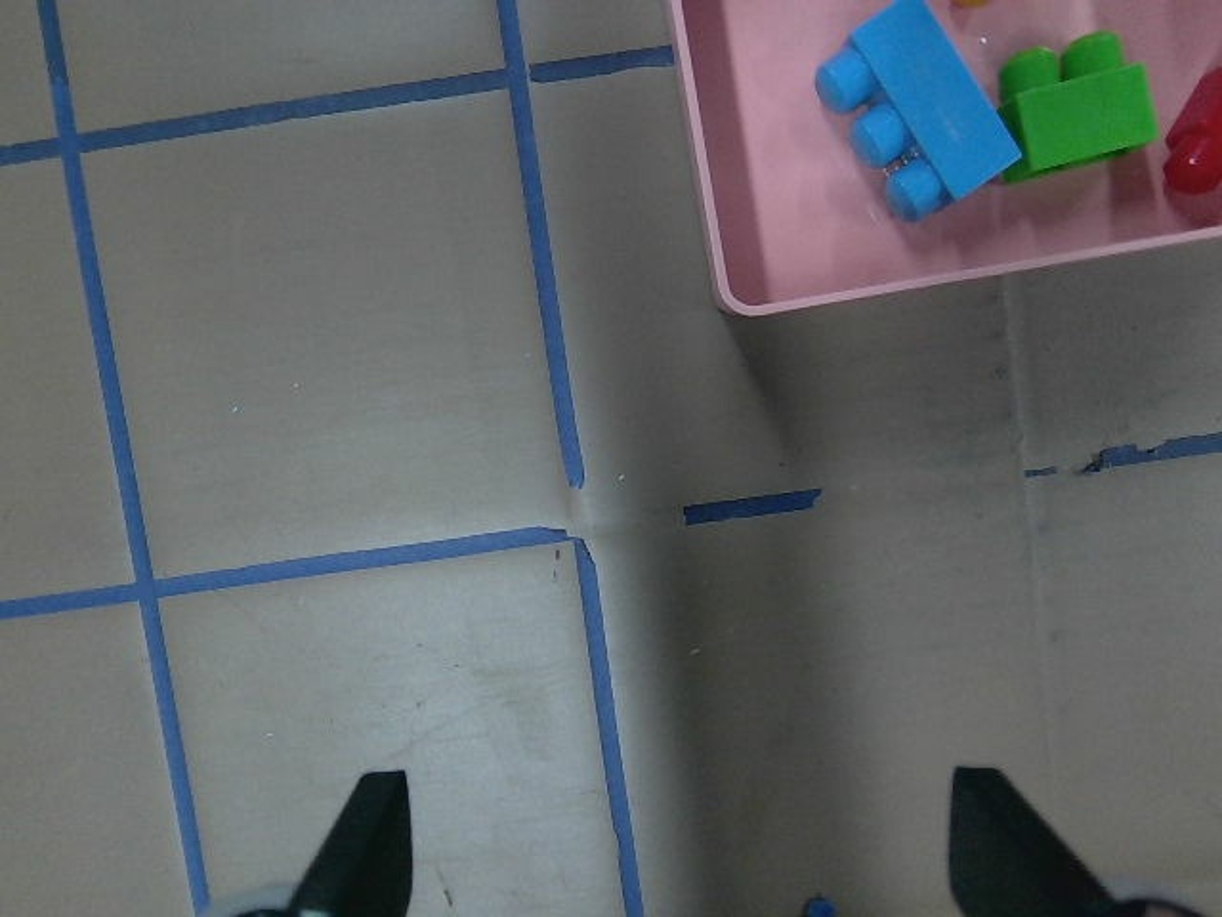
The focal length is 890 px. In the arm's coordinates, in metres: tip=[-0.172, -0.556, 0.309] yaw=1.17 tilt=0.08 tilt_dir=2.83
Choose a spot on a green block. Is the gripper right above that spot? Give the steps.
Green block: at (1079, 106)
Where the gripper would land: (649, 551)
Gap right in the picture ≈ 0.213 m
Gap up in the picture ≈ 0.216 m
Picture right, in the arm's axes = (cos(yaw), sin(yaw)) = (cos(1.17), sin(1.17)) = (0.390, 0.921)
Picture up, in the arm's axes = (-sin(yaw), cos(yaw)) = (-0.921, 0.390)
Move = gap right × picture right + gap up × picture up = 0.213 × (0.390, 0.921) + 0.216 × (-0.921, 0.390) = (-0.116, 0.280) m
Goal = tip + move = (-0.172, -0.556) + (-0.116, 0.280) = (-0.288, -0.276) m
Distance to move = √((-0.116)² + 0.280²) = 0.303 m
Lined up (within 0.02 m)? 0.303 ≥ 0.02, so no
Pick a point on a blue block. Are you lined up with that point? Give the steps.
Blue block: at (902, 65)
Where the gripper would land: (649, 551)
Gap right in the picture ≈ 0.127 m
Gap up in the picture ≈ 0.237 m
Picture right, in the arm's axes = (cos(yaw), sin(yaw)) = (cos(1.17), sin(1.17)) = (0.390, 0.921)
Picture up, in the arm's axes = (-sin(yaw), cos(yaw)) = (-0.921, 0.390)
Move = gap right × picture right + gap up × picture up = 0.127 × (0.390, 0.921) + 0.237 × (-0.921, 0.390) = (-0.169, 0.209) m
Goal = tip + move = (-0.172, -0.556) + (-0.169, 0.209) = (-0.341, -0.347) m
Distance to move = √((-0.169)² + 0.209²) = 0.269 m
Lined up (within 0.02 m)? 0.269 ≥ 0.02, so no
